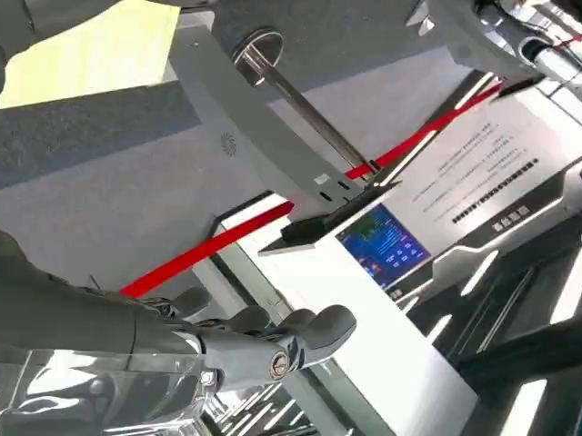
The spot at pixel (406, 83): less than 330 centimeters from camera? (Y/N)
N.
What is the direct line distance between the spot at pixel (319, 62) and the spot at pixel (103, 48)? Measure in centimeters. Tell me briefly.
Between the spot at pixel (319, 62) and the spot at pixel (103, 48), the distance is 244.2 centimeters.
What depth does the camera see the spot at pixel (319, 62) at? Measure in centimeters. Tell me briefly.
From the lens, the spot at pixel (319, 62) is about 273.1 centimeters away.
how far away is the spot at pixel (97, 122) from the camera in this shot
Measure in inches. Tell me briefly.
Along the camera's viewing axis, the spot at pixel (97, 122) is 64.6 inches out.
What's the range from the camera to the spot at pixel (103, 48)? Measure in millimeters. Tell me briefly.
The camera is separated from the spot at pixel (103, 48) by 485 millimeters.
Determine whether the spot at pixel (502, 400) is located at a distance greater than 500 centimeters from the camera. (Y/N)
N.
